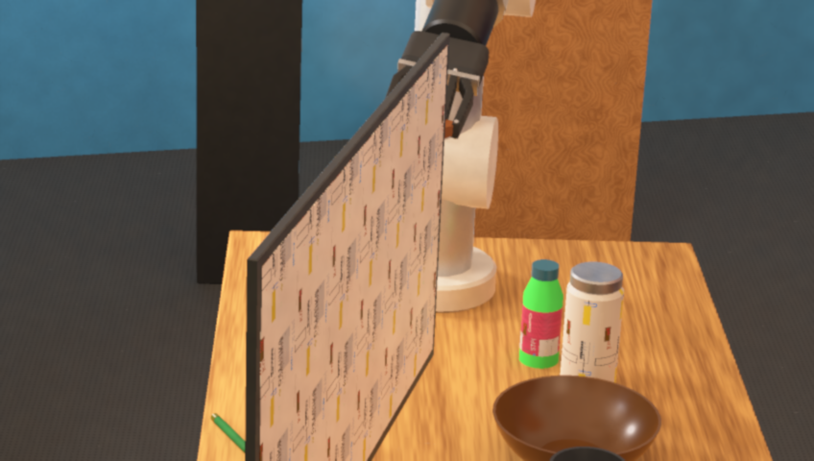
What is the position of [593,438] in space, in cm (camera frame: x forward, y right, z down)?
(208.6, 19.3, 21.5)

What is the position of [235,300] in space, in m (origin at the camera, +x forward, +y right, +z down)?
(2.366, -0.201, 0.082)

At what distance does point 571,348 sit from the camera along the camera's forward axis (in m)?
2.14

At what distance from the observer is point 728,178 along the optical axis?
531.3 centimetres

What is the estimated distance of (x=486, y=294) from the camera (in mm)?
2375

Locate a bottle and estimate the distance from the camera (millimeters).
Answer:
(541, 316), 2211 millimeters

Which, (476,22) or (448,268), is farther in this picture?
(448,268)

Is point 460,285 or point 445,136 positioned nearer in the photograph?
point 445,136

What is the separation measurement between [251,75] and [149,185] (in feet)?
2.68

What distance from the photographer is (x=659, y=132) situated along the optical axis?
561.1 centimetres

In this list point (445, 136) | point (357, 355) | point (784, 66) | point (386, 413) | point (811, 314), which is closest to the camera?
point (357, 355)

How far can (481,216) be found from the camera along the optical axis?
4765 millimetres

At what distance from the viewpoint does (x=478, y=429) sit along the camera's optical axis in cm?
210.4

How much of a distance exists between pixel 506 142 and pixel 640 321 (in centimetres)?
235.6

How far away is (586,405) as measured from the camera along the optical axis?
2.10m

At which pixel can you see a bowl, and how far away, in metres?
(575,417), 2.102 metres

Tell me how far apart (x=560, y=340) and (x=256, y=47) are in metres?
2.24

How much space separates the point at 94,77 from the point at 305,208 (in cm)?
379.8

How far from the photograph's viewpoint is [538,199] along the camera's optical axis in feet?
15.59
